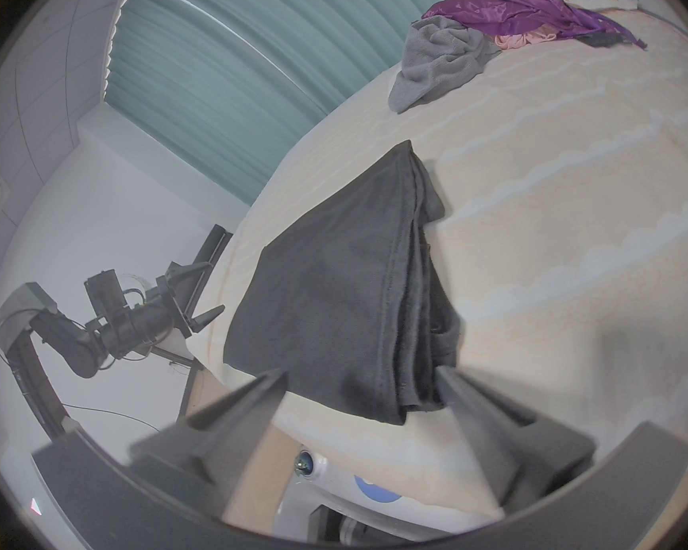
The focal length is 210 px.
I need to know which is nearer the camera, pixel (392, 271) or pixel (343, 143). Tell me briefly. Of pixel (392, 271) and pixel (343, 143), the shallower in depth is pixel (392, 271).
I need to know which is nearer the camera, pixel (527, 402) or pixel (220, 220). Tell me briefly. Of pixel (527, 402) and pixel (220, 220), the shallower in depth is pixel (527, 402).
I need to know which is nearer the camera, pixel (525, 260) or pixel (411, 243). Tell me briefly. Of pixel (525, 260) and pixel (411, 243), the shallower in depth is pixel (525, 260).
